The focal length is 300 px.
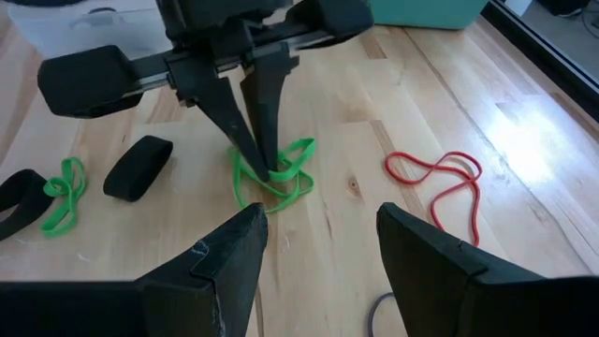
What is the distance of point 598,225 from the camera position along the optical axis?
23.2 cm

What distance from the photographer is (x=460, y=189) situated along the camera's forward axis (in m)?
0.242

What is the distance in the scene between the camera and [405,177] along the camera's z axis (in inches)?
9.64

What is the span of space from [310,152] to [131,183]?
13.3 centimetres

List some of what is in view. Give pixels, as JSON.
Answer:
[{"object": "green rubber band", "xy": [273, 178]}]

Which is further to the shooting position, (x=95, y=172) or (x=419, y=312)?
(x=95, y=172)

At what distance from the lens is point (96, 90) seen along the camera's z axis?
151mm

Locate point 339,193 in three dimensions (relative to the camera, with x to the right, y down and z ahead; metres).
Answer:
(0.031, 0.021, 0.231)

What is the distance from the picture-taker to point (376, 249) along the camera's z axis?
206 mm

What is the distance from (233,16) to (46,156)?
0.187 m

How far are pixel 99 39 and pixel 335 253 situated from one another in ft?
0.832

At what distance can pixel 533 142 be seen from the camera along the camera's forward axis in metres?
0.282

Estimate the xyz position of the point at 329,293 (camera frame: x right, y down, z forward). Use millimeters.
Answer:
(19, 78, 186)

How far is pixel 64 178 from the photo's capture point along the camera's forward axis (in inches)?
8.20

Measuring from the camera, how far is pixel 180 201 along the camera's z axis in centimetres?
21.6

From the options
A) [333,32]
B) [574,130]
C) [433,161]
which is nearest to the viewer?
[333,32]

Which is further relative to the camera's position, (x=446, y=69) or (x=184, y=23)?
(x=446, y=69)

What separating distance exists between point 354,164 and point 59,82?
19.6 centimetres
